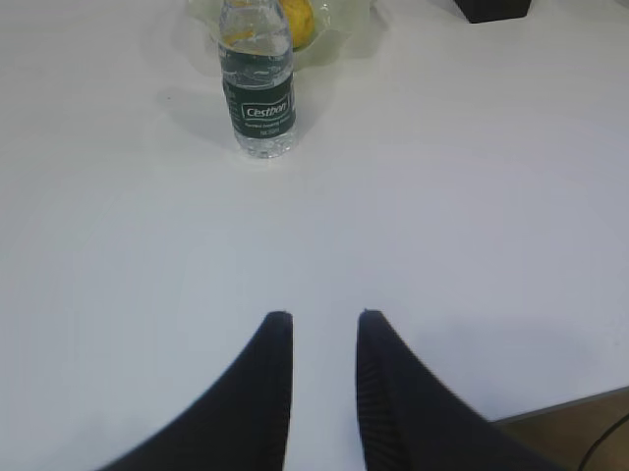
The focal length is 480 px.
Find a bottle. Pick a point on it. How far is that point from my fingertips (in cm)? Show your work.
Where the fingertips would meet: pixel (324, 346), depth ≈ 12.0 cm
Bottle: pixel (257, 43), depth ≈ 36.7 cm
Forward = object depth - fingertip depth = 36.7 - 12.0 = 24.7 cm
Right of the fingertips ≈ -4.6 cm
Down from the fingertips ≈ -16.5 cm
Distance = √(forward² + right² + down²) = √(24.7² + (-4.6)² + (-16.5)²) = 30.1 cm
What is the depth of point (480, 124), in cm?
48.4
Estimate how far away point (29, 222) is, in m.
0.420
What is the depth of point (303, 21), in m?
0.528
